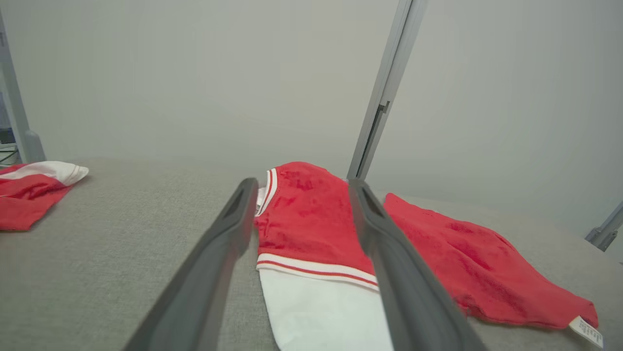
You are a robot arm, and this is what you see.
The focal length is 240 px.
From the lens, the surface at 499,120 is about 711 mm away.
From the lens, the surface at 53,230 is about 248 mm away.
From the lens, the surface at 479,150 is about 755 mm away.
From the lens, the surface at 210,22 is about 574 mm away.
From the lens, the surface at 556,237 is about 463 mm away.
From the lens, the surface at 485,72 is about 650 mm away.
